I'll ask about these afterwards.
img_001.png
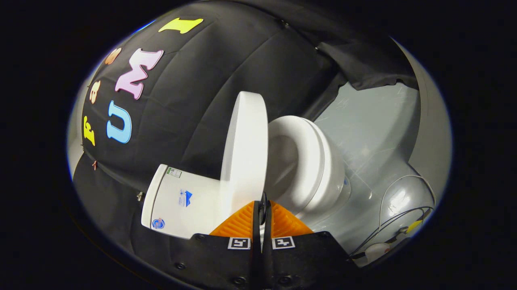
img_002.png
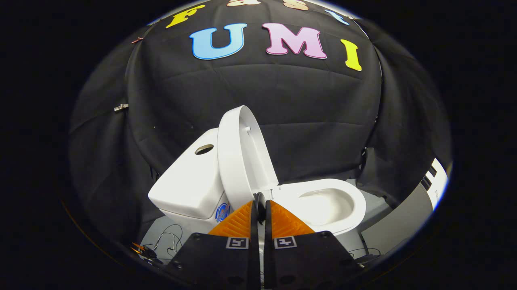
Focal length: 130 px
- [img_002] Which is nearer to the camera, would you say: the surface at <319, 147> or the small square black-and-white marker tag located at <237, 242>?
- the small square black-and-white marker tag located at <237, 242>
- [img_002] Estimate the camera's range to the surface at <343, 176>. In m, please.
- 1.064 m
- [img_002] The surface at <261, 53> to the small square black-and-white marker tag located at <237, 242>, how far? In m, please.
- 0.763 m
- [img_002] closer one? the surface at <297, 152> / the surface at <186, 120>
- the surface at <186, 120>
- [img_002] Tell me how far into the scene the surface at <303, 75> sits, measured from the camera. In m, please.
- 0.583 m
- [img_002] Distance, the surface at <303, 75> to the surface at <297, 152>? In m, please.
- 0.559 m
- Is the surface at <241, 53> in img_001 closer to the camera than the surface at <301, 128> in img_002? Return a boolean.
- true
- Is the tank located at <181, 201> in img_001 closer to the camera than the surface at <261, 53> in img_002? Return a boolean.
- true
